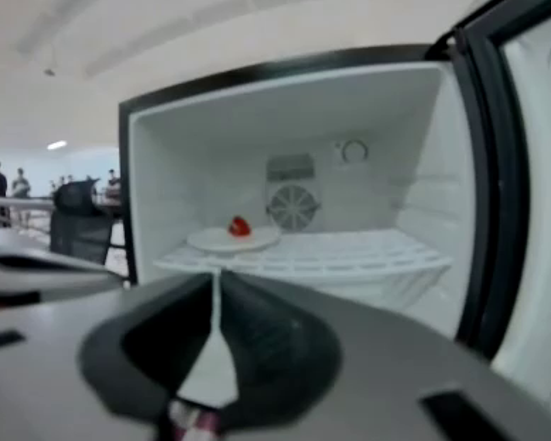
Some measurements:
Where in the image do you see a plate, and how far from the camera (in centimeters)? (233, 243), 32 centimeters
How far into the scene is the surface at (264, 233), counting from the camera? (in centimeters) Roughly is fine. 38
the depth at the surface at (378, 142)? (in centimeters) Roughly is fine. 37
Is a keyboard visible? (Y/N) N
